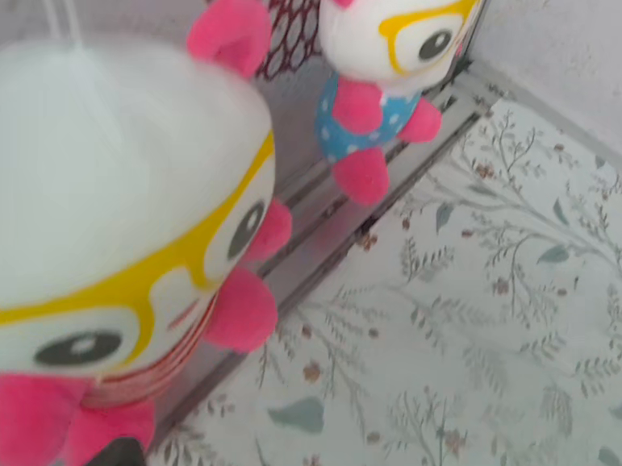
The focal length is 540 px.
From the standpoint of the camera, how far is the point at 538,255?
0.402 metres

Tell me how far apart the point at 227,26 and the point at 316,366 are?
22.3 centimetres

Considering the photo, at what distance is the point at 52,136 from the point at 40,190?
0.043 feet

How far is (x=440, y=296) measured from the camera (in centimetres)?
38.1

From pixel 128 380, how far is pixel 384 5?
188mm

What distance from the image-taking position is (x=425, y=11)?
257mm

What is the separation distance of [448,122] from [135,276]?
1.200 ft

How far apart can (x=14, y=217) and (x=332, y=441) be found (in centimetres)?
22.9

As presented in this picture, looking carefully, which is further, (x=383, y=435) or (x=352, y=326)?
(x=352, y=326)

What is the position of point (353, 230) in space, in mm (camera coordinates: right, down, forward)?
(33, -3, 405)

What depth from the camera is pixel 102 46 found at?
159 millimetres

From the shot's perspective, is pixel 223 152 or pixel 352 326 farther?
pixel 352 326

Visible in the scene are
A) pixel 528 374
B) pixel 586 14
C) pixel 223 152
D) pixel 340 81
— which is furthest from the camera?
pixel 586 14

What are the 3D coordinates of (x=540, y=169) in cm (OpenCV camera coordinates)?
(20.3, -5.2, 45.0)

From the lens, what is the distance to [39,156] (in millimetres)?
151

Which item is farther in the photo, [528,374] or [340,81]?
[528,374]

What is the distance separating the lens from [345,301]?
375 millimetres

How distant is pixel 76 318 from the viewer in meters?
0.170

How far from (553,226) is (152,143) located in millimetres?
353

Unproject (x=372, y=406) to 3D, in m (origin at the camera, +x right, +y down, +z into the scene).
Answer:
(0.040, 0.096, 0.340)

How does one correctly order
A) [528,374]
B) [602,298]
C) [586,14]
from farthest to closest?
1. [586,14]
2. [602,298]
3. [528,374]

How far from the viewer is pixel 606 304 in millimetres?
383

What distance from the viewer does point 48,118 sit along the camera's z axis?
0.151 m
